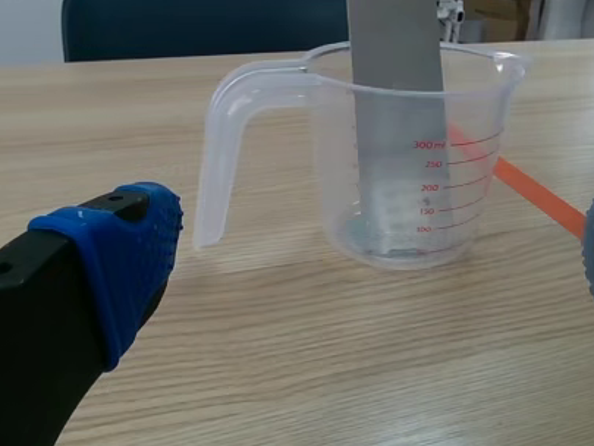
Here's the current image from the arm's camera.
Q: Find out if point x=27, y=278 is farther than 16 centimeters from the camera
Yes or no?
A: no
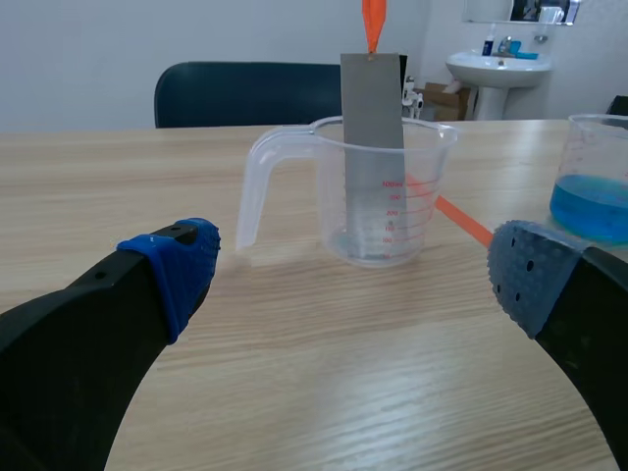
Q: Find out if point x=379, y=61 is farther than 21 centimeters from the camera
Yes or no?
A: yes
